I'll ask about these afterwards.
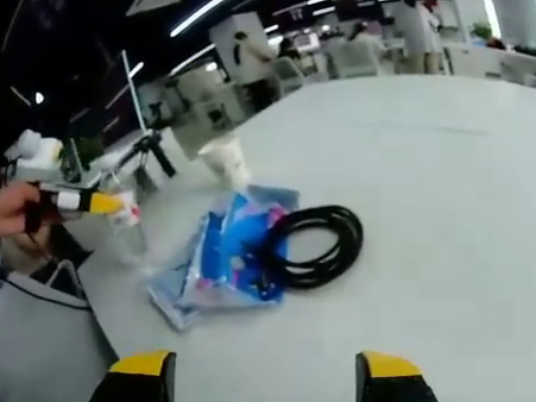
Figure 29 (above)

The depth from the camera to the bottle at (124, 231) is 33.1 centimetres.
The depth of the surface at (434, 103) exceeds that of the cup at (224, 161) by 6.3 centimetres.
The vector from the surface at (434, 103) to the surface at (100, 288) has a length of 81.0 centimetres.
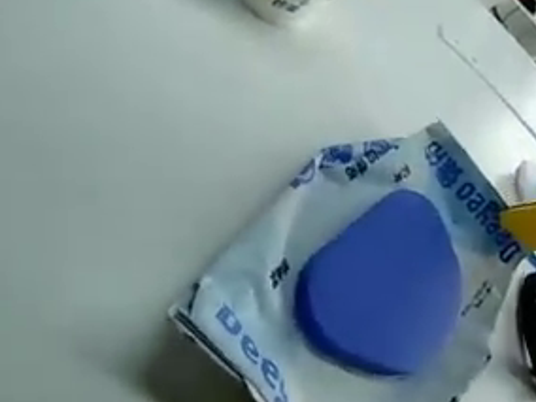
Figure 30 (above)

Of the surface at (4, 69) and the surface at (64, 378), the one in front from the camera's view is the surface at (64, 378).
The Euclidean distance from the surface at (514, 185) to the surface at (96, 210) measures 34.8 centimetres.
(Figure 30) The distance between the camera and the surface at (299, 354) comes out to 13.7 centimetres.
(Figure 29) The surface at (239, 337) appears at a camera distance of 19.7 centimetres.
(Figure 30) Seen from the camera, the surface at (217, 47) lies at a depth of 20.9 centimetres.
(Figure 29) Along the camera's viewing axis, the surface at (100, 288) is 35.2 centimetres out.
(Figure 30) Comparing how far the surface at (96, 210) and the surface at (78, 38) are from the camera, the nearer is the surface at (96, 210).
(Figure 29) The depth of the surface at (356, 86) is 82.9 centimetres.
